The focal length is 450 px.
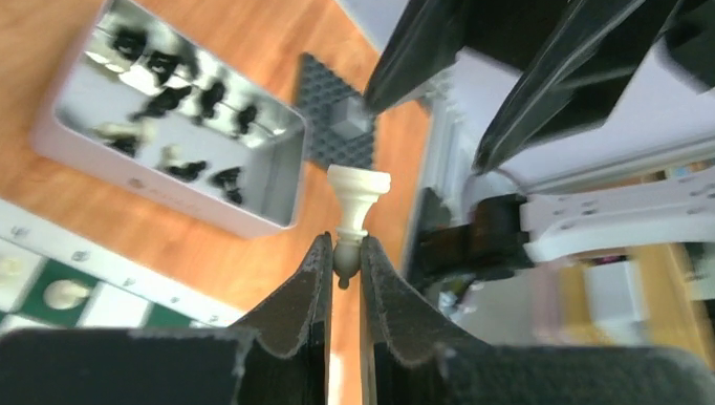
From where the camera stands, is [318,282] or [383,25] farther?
[383,25]

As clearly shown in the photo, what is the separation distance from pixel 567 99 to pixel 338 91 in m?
0.390

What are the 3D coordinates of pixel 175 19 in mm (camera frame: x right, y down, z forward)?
(-163, -164, 397)

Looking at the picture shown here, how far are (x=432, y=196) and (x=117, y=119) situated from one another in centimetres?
43.3

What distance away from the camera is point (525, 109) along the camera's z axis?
147 millimetres

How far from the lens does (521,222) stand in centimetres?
51.1

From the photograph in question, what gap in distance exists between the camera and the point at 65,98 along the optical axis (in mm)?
308

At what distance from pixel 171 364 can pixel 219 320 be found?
35.1cm

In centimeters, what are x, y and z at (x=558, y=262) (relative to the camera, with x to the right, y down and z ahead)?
(38.0, 11.4, 86.4)

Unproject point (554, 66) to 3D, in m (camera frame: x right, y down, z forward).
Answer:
(0.064, -0.044, 0.146)

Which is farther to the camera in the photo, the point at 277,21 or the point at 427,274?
the point at 427,274

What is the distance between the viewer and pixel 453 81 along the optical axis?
76.2cm

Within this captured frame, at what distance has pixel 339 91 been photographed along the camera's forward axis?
0.536 m

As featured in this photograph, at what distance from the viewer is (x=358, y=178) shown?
132 mm

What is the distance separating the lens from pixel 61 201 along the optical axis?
293 millimetres

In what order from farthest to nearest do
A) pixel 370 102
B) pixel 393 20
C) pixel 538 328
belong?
pixel 538 328 → pixel 393 20 → pixel 370 102

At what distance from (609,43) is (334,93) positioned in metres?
0.383

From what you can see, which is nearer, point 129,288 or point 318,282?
point 318,282

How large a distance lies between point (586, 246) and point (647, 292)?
0.342 metres

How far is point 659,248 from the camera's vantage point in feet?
2.479

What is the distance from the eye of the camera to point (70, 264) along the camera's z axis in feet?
0.948

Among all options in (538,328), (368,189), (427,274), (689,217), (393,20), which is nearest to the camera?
(368,189)

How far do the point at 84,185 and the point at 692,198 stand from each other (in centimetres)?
51.1
